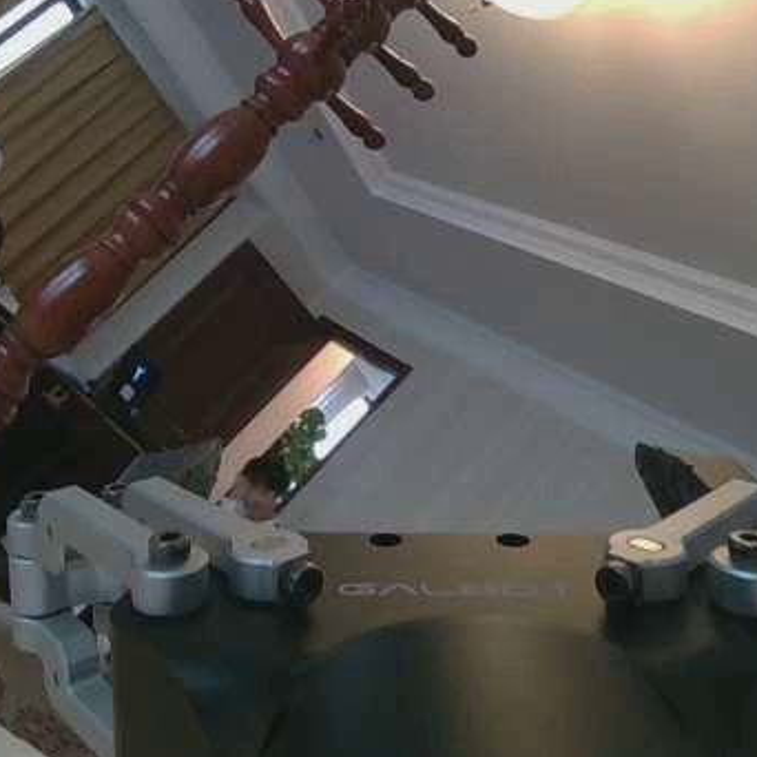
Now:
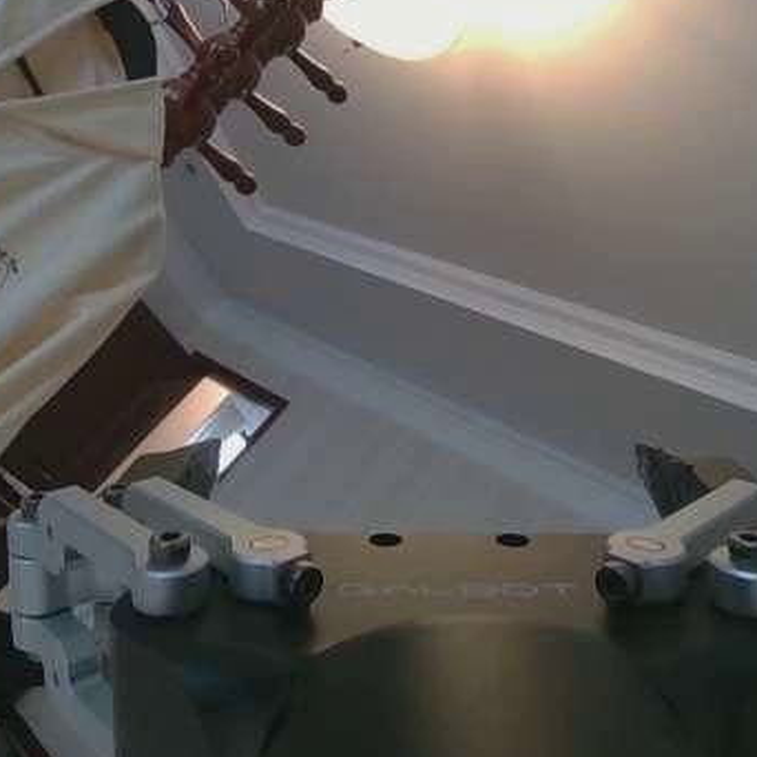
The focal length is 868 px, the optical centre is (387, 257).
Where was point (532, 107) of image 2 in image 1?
[668, 66]
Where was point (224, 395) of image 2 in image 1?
[348, 360]
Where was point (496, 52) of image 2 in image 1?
[631, 9]
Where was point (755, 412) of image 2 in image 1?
out of view
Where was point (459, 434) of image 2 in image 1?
[583, 405]
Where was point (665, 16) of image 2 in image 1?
out of view
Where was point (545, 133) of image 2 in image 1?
[682, 94]
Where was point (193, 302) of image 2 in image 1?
[319, 266]
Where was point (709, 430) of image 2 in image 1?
out of view
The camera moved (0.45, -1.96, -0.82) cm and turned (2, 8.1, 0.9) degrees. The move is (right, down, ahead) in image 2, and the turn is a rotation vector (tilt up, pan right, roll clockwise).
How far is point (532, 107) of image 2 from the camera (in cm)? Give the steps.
Match in image 1: (668, 66)
Lens distortion: small
Corrected for the turn = (668, 66) rotated by (-2, -8.1, -0.9) degrees = (533, 100)
Parallax in y = 100 - 107 = -7 px, too small to triangulate
Estimated depth ≈ 259.1 cm
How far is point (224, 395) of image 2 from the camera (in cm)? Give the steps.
Match in image 1: (348, 360)
Lens distortion: small
Corrected for the turn = (348, 360) rotated by (-2, -8.1, -0.9) degrees = (225, 394)
Parallax in x = 225 - 224 = 1 px, too small to triangulate
Estimated depth ≈ 506.6 cm
